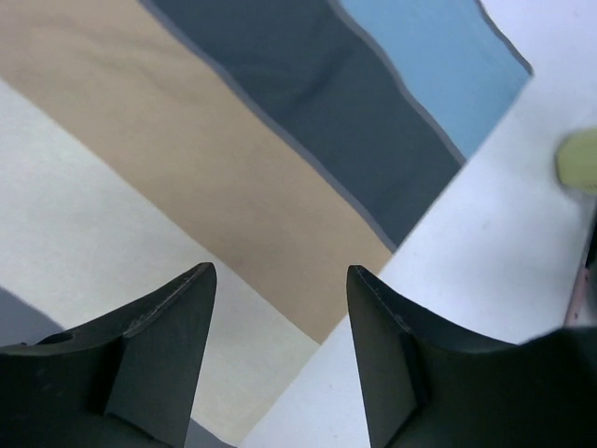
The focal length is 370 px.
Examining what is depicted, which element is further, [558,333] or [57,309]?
[57,309]

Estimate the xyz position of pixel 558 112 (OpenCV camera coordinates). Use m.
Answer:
(0.286, -0.128, 0.390)

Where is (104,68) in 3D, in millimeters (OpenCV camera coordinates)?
(-133, -113, 252)

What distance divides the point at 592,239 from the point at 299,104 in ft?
1.267

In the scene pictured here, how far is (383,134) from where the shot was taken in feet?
1.055

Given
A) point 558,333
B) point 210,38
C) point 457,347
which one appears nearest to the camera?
point 558,333

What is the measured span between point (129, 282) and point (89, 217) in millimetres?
55

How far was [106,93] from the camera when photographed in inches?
9.93

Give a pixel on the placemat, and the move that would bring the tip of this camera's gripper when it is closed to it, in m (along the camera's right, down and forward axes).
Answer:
[233, 160], offset (-0.041, -0.071, 0.131)

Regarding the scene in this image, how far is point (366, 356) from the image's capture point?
0.366ft

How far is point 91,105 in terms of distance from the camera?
25.2cm

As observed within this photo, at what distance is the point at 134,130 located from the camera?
25.6 centimetres

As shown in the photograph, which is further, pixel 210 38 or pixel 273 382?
pixel 273 382

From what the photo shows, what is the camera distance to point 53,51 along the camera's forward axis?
242 millimetres

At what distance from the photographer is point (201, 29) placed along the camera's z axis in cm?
26.8

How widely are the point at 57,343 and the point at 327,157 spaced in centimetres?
26.0

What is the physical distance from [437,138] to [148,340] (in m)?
0.329

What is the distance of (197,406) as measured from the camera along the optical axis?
0.299 metres
